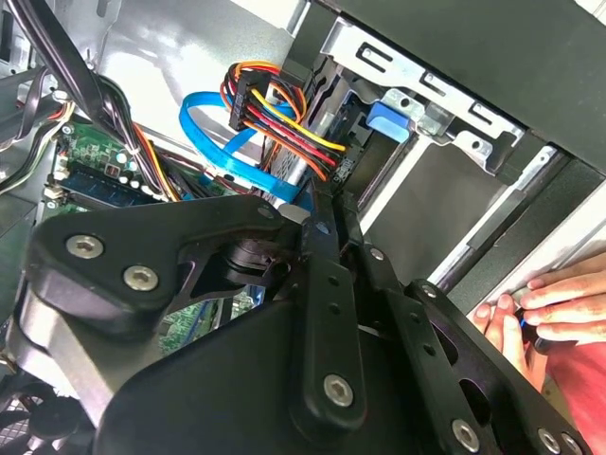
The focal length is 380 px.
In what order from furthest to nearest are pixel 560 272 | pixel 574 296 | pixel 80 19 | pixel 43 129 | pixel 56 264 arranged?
pixel 560 272 > pixel 574 296 > pixel 43 129 > pixel 80 19 > pixel 56 264

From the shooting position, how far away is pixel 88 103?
0.184 metres

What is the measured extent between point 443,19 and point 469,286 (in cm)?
11.3

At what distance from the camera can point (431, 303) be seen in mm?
117

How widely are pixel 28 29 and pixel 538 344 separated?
1.561ft

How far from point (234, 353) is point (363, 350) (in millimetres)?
33

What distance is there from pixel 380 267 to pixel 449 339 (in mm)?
30

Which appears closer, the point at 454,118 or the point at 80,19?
the point at 454,118

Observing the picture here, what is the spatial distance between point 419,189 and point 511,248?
0.102 metres

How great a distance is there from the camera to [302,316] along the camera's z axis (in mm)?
81

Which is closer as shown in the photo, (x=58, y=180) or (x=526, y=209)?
(x=526, y=209)

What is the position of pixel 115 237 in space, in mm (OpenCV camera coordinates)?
(-39, 3, 78)

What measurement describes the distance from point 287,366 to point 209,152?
111 millimetres

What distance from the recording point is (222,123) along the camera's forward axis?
303 mm

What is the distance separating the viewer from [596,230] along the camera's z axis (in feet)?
1.236

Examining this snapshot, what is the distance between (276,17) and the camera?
0.382 feet

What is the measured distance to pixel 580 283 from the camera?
362 mm

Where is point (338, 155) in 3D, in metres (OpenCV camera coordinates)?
(0.015, -0.028, 0.154)

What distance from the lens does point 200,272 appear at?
101 millimetres

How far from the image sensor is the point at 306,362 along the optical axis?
0.224 ft

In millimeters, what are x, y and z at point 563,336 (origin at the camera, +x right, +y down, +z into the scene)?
(260, 111, 367)

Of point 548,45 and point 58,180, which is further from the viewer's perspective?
point 58,180

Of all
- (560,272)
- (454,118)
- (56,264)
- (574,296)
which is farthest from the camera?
(560,272)
